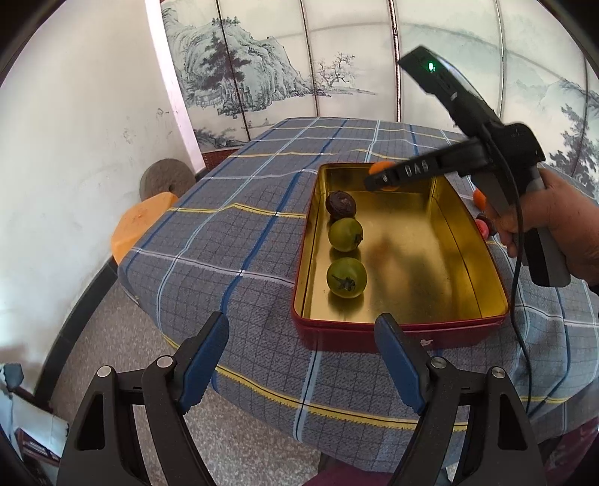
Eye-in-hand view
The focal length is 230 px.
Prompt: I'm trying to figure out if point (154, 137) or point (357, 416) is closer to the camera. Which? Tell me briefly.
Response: Point (357, 416), it seems.

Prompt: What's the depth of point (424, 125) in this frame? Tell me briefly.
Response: Depth: 81.1 cm.

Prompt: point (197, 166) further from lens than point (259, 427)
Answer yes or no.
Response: yes

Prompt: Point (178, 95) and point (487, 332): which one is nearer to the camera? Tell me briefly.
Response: Point (487, 332) is in front.

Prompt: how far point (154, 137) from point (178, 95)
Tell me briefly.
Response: I get 36.0 cm.

